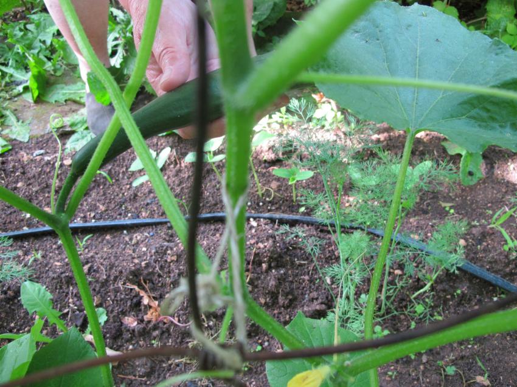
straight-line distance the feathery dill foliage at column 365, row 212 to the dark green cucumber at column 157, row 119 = 28.8 cm
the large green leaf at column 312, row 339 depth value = 68.0 cm
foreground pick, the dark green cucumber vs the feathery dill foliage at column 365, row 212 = the dark green cucumber
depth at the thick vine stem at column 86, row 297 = 61.9 cm
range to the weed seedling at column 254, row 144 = 104.5 cm
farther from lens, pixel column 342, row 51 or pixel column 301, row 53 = pixel column 342, row 51
